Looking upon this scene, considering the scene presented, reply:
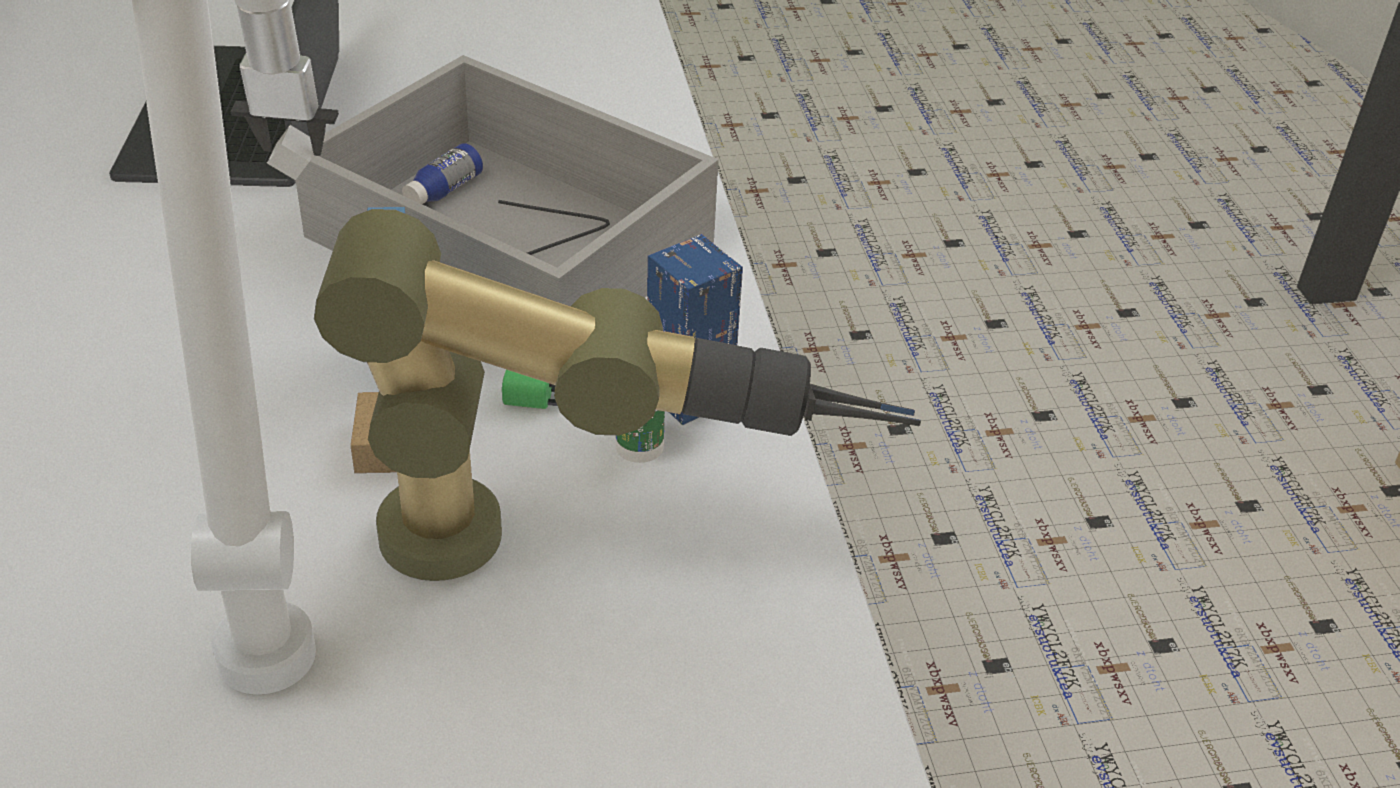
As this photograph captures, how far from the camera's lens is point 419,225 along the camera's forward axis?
1.341 m

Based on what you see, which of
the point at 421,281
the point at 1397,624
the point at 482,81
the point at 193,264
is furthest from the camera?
the point at 1397,624

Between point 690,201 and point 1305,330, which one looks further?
point 1305,330

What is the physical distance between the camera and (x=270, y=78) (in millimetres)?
1495

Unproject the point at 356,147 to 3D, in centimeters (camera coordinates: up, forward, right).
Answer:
(29.9, 189.6, -41.7)

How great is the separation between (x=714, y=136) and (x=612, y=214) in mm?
1639

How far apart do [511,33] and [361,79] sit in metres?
0.247

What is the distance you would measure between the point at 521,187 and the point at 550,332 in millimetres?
696

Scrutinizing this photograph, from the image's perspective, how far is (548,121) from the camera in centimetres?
196.7

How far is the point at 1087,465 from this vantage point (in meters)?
2.765

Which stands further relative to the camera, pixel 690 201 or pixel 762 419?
pixel 690 201

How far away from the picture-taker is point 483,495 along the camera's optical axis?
1528 mm

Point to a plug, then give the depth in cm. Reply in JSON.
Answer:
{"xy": [526, 391], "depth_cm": 165.8}

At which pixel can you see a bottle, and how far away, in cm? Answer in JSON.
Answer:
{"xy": [444, 174], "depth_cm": 194.4}

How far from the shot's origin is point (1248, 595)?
100.14 inches

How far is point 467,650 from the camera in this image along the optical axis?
1425mm

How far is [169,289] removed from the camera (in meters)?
1.813

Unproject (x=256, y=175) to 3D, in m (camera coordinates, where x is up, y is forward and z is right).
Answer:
(0.277, 1.979, -0.561)

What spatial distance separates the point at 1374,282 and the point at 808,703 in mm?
2297
